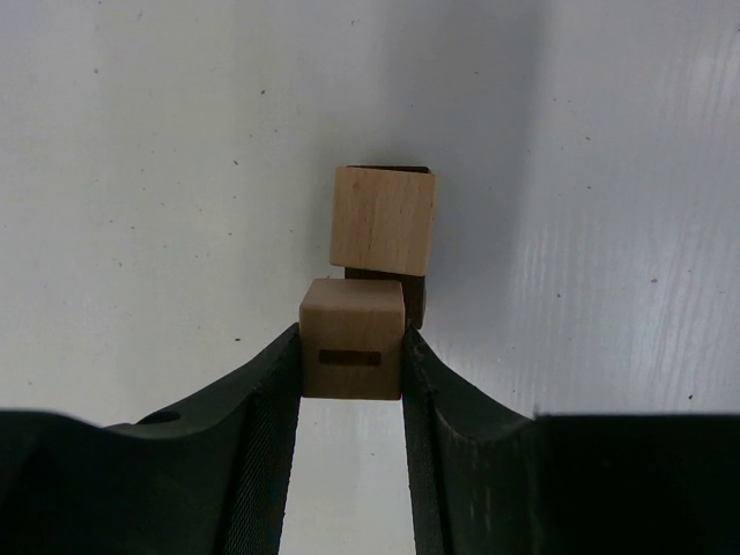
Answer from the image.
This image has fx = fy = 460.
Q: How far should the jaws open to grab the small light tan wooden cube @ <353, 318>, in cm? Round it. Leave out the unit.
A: 3
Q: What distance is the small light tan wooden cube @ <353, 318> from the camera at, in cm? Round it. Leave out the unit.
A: 13
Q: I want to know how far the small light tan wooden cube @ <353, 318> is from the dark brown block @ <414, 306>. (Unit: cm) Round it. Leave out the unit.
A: 4
